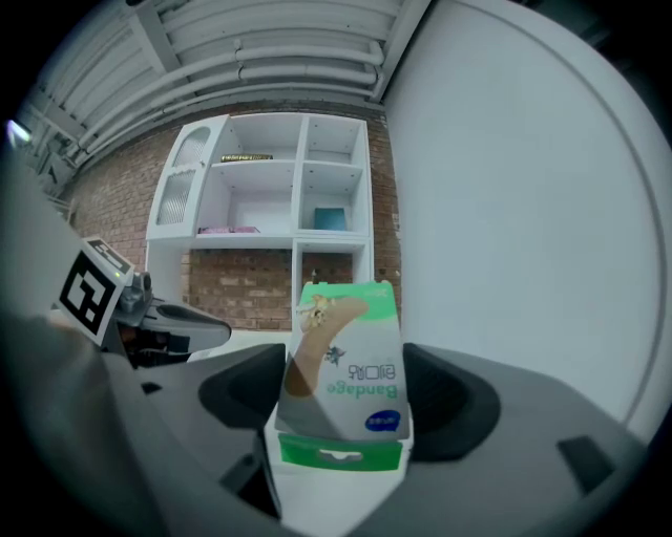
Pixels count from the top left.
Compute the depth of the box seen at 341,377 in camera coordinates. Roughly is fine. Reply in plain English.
60 millimeters, roughly.
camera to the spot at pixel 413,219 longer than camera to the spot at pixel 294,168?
yes
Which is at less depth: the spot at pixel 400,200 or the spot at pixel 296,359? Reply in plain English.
Should be the spot at pixel 296,359.
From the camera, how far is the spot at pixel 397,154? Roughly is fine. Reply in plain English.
Its depth is about 924 millimeters.
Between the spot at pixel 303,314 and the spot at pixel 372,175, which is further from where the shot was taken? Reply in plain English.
The spot at pixel 372,175 is the farther one.
